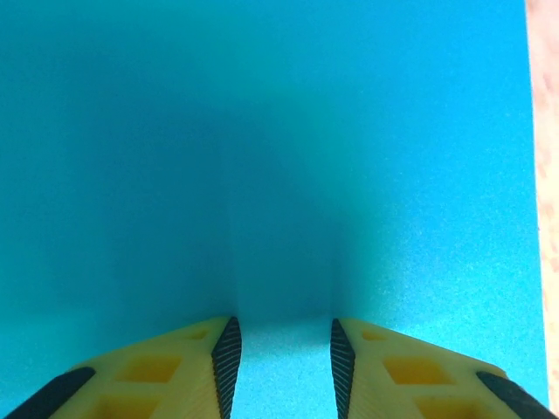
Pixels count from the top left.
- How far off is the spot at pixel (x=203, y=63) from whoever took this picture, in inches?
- Depth: 2.9 inches.
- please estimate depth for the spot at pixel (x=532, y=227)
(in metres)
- I'd say 0.092 metres.
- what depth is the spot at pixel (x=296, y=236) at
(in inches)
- Looks like 3.4 inches.
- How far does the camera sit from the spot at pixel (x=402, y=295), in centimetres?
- Maybe 9.4 centimetres.
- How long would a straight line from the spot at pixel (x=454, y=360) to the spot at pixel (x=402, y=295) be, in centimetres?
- They're about 2.9 centimetres apart.
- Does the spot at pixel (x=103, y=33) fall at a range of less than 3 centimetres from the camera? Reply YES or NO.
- NO
